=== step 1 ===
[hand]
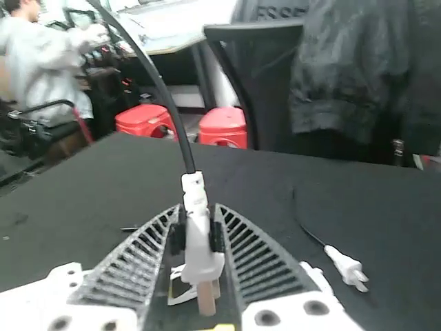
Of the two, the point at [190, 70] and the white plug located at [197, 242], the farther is the point at [190, 70].
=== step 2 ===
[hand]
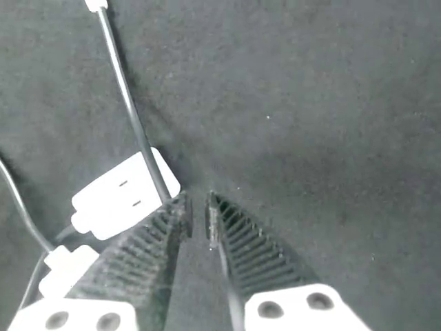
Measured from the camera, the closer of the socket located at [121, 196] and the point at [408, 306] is the socket located at [121, 196].
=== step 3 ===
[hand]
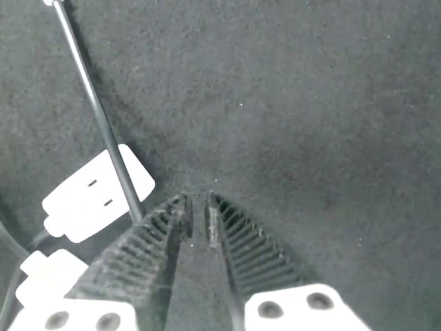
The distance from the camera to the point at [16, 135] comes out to 6.6 in.
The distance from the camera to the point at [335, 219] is 6.7 in.
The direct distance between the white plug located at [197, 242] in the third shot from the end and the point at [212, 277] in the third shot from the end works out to 0.6 in.
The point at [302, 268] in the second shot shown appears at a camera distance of 3.5 in.
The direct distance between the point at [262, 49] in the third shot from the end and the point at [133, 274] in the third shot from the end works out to 20.7 in.
